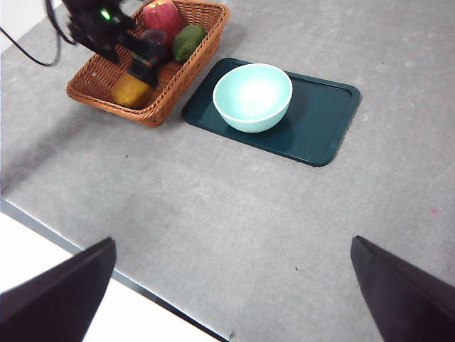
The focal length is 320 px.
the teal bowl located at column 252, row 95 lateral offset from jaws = 31 mm to the right
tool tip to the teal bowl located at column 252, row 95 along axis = 435 mm
